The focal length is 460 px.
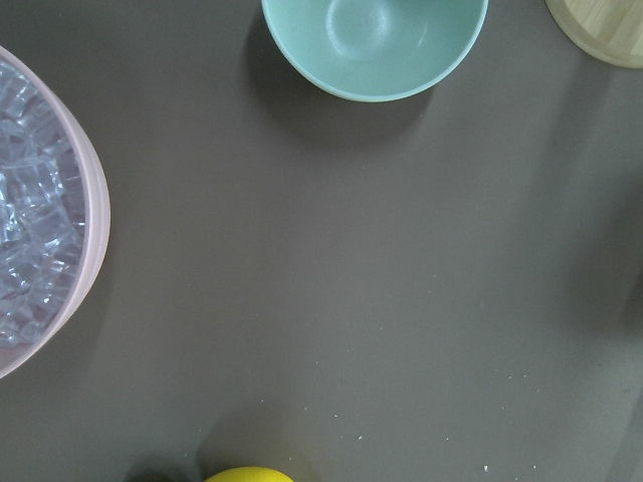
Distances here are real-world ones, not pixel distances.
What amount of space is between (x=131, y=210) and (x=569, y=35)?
33.5cm

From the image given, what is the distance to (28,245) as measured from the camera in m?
0.271

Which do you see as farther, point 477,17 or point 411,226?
point 411,226

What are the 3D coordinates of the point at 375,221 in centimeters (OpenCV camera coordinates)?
(3.8, -1.3, 33.6)

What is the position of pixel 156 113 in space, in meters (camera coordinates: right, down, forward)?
(-0.117, -0.089, 0.328)

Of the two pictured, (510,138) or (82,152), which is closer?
(82,152)

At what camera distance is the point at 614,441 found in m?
0.349

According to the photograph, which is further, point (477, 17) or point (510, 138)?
point (510, 138)

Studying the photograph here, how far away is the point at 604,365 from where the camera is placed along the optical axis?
0.346 meters

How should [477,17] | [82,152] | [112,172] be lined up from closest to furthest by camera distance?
[82,152]
[477,17]
[112,172]

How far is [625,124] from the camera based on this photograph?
33.5 centimetres

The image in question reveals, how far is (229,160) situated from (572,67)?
25.4cm

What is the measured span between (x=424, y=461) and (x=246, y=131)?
10.89 inches

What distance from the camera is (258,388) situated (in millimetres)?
342

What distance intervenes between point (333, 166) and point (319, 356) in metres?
0.140

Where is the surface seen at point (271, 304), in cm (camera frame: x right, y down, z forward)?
(-3.7, 4.8, 33.8)

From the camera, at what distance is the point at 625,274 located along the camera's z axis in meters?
0.342

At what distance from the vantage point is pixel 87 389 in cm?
33.9

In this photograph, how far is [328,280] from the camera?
13.29 inches

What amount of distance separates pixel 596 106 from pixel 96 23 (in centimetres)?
35.9

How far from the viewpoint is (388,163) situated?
1.093ft

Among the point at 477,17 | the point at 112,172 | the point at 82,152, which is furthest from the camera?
the point at 112,172

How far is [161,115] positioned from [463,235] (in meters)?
0.232
